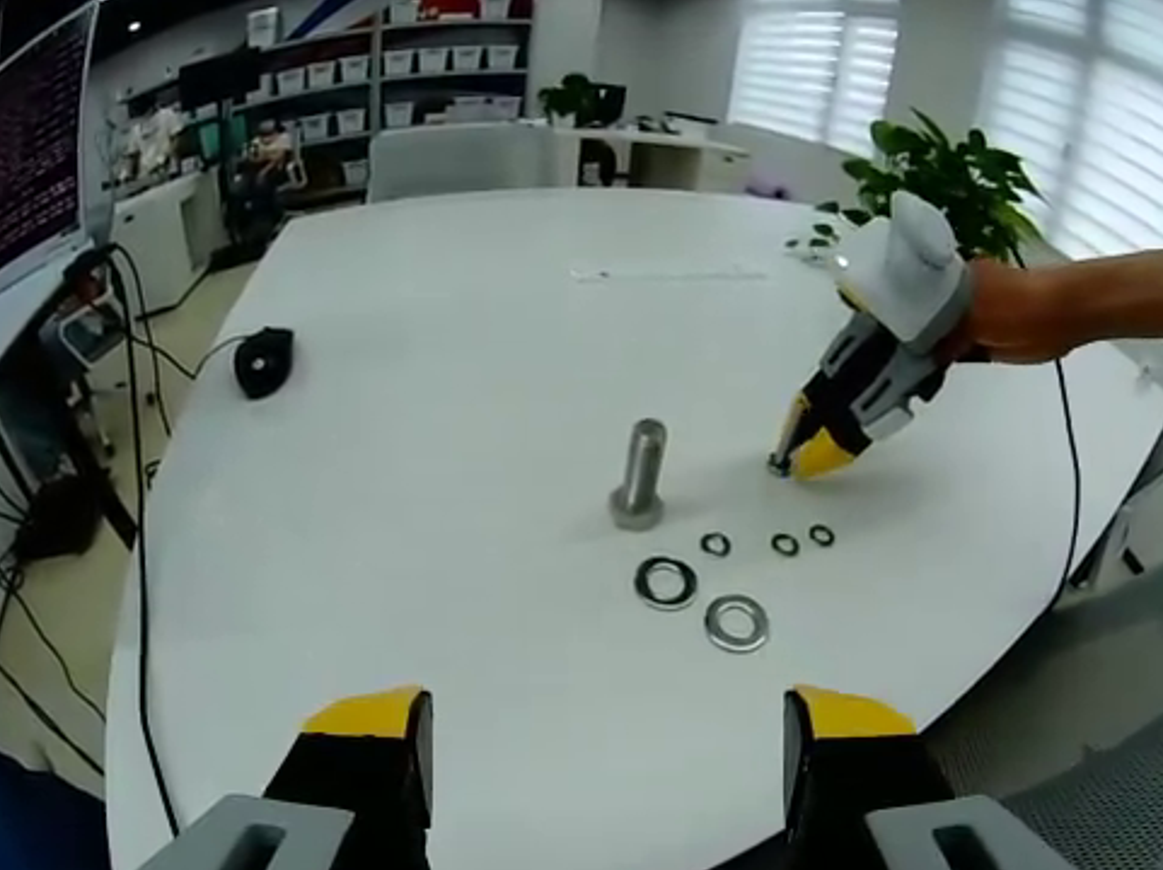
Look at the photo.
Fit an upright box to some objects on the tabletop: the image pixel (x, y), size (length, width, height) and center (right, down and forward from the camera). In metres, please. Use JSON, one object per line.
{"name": "metal bolt", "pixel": [637, 506], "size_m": [0.028, 0.020, 0.066], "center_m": [0.034, 0.027, 0.294]}

